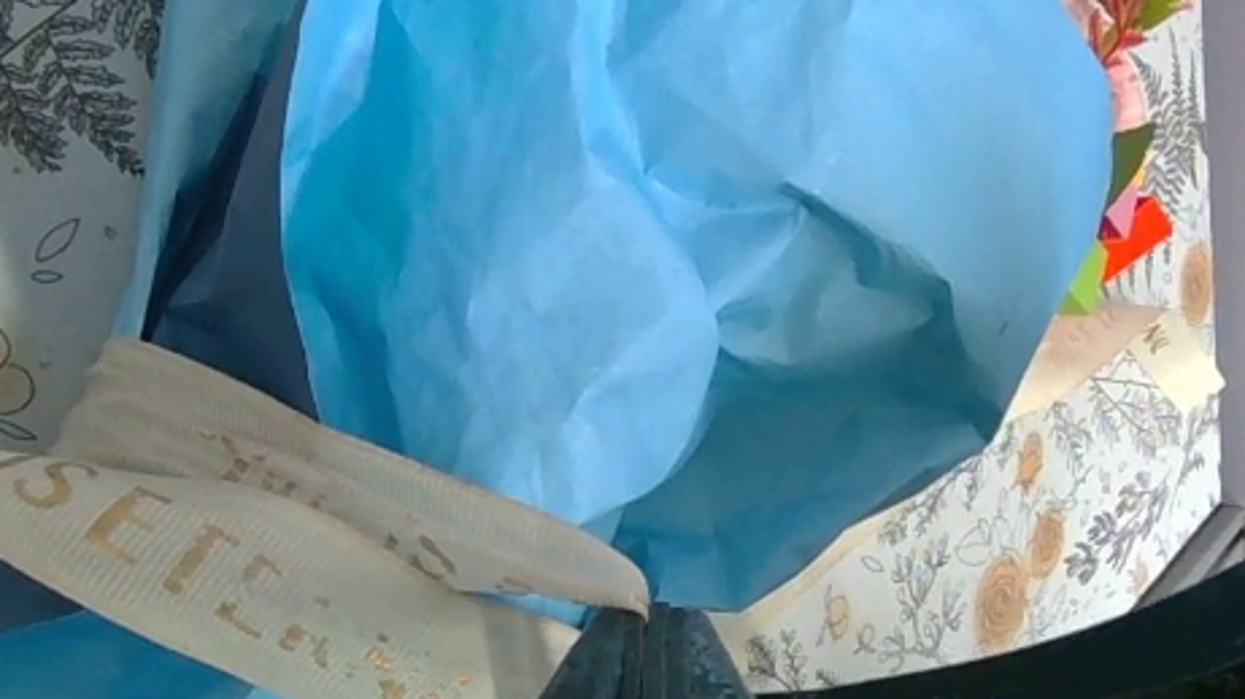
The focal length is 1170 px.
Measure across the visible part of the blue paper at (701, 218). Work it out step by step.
True span ≈ 13.9 cm
Opposite edges: (284, 218), (1097, 218)
Apparent span = 1097 − 284 = 813 px
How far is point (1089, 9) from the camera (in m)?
0.291
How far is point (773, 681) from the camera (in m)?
0.340
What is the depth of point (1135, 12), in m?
0.300
